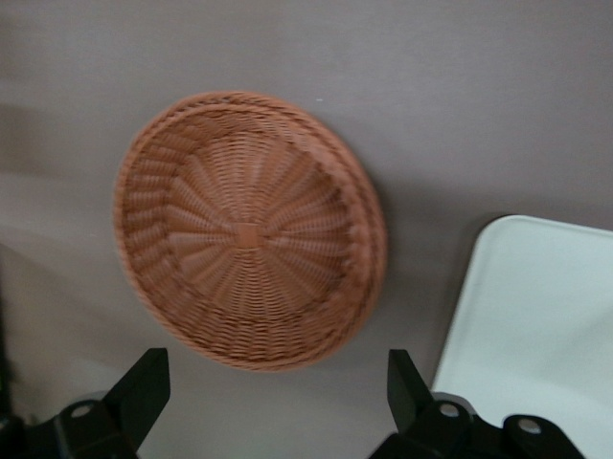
(1) Find the gripper displacement, left-right and up-down in the camera view, that aligns it with the round reddish-brown wicker basket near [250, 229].
Solution: 5 centimeters to the left, 2 centimeters up
(2) How much more forward travel do the fingers need to be level with the round reddish-brown wicker basket?
Solution: about 25 centimeters
